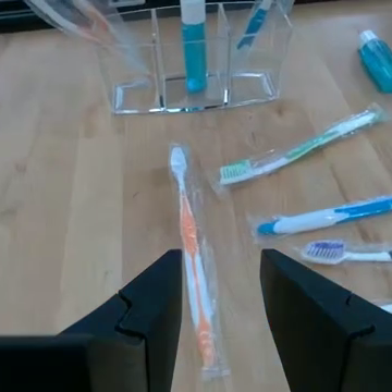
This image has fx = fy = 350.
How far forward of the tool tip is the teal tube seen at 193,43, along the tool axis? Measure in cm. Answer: 27.7 cm.
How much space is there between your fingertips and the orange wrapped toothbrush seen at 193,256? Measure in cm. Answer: 15.8 cm.
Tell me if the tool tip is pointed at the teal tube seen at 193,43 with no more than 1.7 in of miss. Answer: Nope.
